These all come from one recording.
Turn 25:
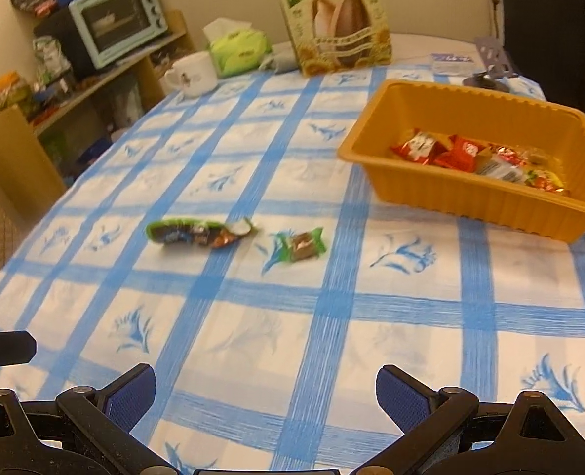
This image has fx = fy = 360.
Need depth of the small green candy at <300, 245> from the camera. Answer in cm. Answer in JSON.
{"result_cm": 33.3}
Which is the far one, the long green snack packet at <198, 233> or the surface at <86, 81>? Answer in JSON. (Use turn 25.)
{"result": "surface at <86, 81>"}
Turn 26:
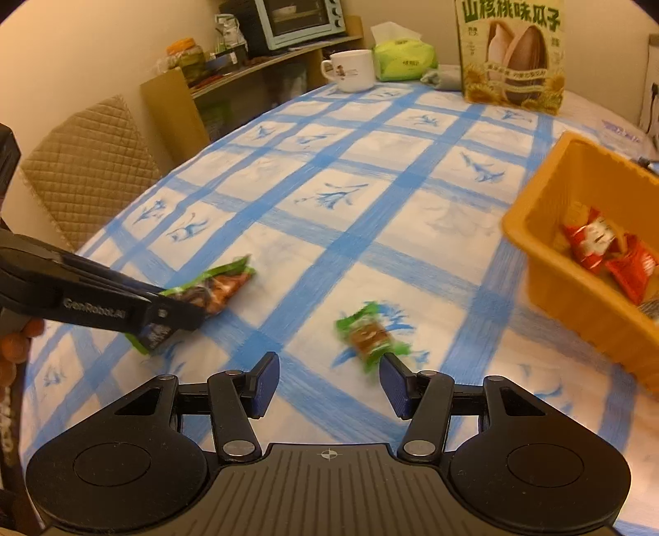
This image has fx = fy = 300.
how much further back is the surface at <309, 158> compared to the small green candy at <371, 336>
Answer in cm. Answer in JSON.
{"result_cm": 18.6}
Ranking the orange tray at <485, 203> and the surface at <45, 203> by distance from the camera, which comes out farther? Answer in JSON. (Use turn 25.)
{"result": "surface at <45, 203>"}
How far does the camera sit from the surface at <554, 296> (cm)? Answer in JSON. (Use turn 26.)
{"result_cm": 15.5}
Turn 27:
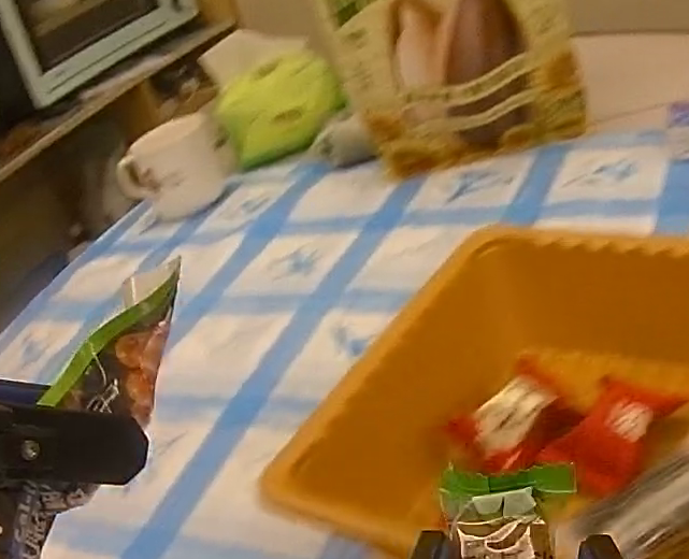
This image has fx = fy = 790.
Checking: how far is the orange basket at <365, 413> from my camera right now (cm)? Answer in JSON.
{"result_cm": 37.0}
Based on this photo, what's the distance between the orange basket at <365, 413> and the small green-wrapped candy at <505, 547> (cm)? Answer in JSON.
{"result_cm": 23.6}
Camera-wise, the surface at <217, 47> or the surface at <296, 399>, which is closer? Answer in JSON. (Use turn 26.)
{"result": "surface at <296, 399>"}
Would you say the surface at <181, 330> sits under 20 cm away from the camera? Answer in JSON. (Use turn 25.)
{"result": false}
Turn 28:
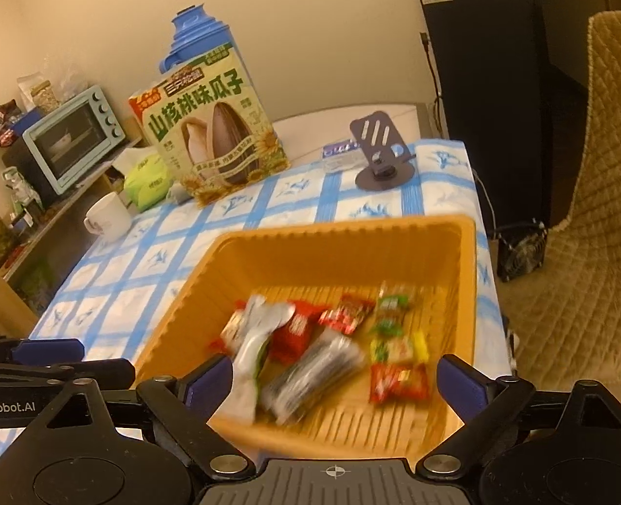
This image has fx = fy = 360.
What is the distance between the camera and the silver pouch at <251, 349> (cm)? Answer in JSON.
{"result_cm": 30.4}
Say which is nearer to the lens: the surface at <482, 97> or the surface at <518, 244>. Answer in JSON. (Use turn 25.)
{"result": "surface at <518, 244>"}
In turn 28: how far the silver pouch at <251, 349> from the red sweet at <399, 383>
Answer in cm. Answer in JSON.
{"result_cm": 12.9}
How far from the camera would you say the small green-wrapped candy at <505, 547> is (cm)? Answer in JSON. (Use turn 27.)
{"result_cm": 13.6}
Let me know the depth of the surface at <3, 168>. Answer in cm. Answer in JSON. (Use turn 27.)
{"result_cm": 119.3}
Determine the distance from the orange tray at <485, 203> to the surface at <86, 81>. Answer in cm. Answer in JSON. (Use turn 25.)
{"result_cm": 129.4}
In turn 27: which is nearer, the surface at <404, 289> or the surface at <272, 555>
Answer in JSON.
{"result": "surface at <272, 555>"}
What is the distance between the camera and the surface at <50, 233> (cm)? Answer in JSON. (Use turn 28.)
{"result_cm": 133.9}
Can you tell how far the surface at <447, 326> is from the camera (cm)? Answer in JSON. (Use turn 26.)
{"result_cm": 18.9}
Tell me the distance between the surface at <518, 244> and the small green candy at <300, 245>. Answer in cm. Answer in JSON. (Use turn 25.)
{"result_cm": 20.7}
